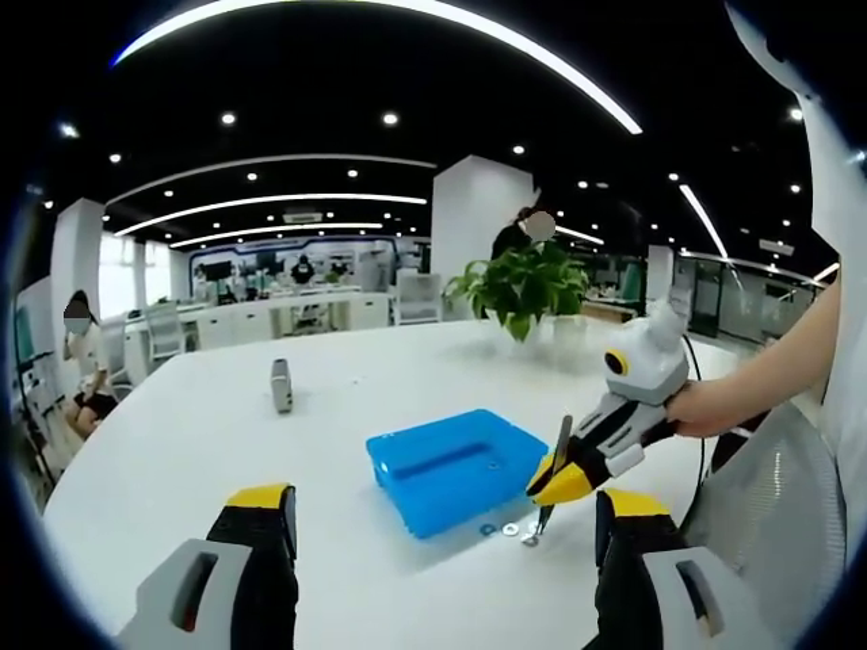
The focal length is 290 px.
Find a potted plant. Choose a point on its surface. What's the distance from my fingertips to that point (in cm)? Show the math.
Where the fingertips would meet: at (458, 486), depth: about 11.6 cm
Potted plant: at (531, 283), depth: about 67.2 cm
Forward = object depth - fingertip depth = 67.2 - 11.6 = 55.6 cm
Right of the fingertips: about 19.6 cm
Down from the fingertips: about -22.8 cm
Straight-line distance = sqrt(forward^2 + right^2 + down^2) = sqrt(55.6^2 + 19.6^2 + (-22.8)^2) = 63.2 cm
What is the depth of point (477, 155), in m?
2.935
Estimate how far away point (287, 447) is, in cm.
34.1
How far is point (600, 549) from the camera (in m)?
0.071
